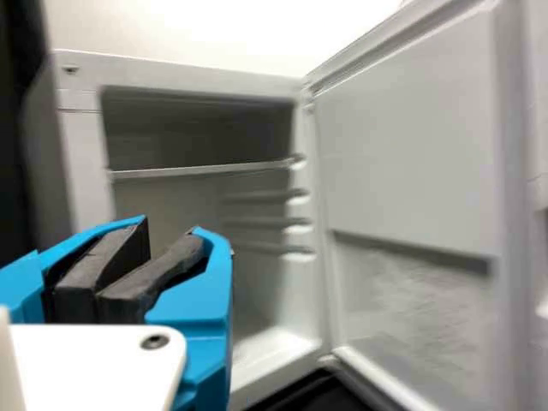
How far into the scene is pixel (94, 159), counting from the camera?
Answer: Approx. 13 inches
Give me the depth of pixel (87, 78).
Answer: Approx. 12 inches
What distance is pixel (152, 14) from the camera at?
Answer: Approx. 19 inches
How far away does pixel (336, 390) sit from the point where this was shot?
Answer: Approx. 20 inches
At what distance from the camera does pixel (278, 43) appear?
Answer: Approx. 21 inches
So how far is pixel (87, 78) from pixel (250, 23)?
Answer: Approx. 11 inches
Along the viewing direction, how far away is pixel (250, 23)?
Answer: Approx. 21 inches
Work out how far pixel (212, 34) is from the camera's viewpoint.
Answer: Approx. 20 inches
